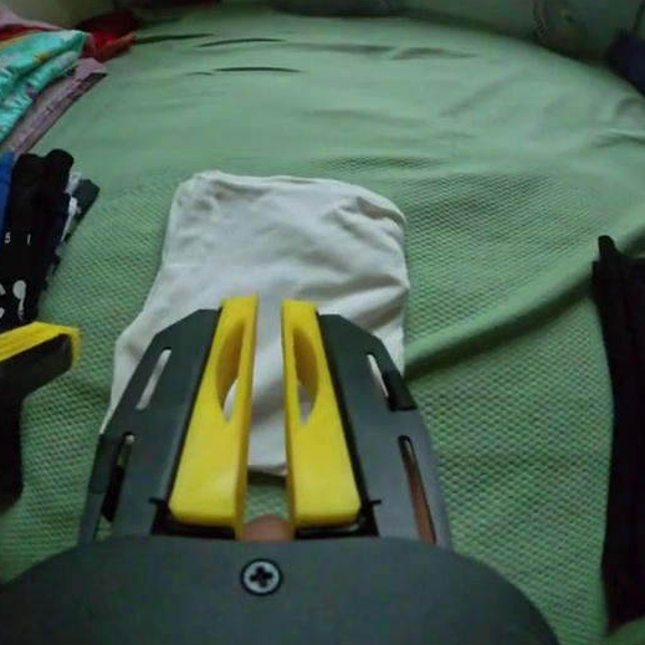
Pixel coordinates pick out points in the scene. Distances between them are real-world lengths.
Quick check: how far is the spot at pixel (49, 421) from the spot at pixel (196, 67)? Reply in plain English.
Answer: The actual distance between the spot at pixel (49, 421) and the spot at pixel (196, 67) is close to 80.7 cm.
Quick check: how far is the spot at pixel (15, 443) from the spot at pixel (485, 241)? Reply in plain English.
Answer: The actual distance between the spot at pixel (15, 443) and the spot at pixel (485, 241) is close to 58.0 cm.
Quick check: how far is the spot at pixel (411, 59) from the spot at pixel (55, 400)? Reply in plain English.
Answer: The actual distance between the spot at pixel (411, 59) and the spot at pixel (55, 400) is close to 99.1 cm.
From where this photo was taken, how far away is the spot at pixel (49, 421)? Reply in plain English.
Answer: The image puts the spot at pixel (49, 421) at a depth of 27.7 cm.
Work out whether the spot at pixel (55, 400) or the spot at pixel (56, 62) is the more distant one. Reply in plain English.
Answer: Between the spot at pixel (56, 62) and the spot at pixel (55, 400), the one that lies farther from the camera is the spot at pixel (56, 62).
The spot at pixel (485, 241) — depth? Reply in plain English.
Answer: Along the camera's viewing axis, the spot at pixel (485, 241) is 40.5 cm out.
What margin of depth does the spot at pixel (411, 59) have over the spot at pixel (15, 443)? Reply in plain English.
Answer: The camera's distance to the spot at pixel (411, 59) is greater than its distance to the spot at pixel (15, 443) by 46.0 cm.
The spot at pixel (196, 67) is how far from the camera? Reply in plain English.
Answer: The camera is separated from the spot at pixel (196, 67) by 65.8 cm.
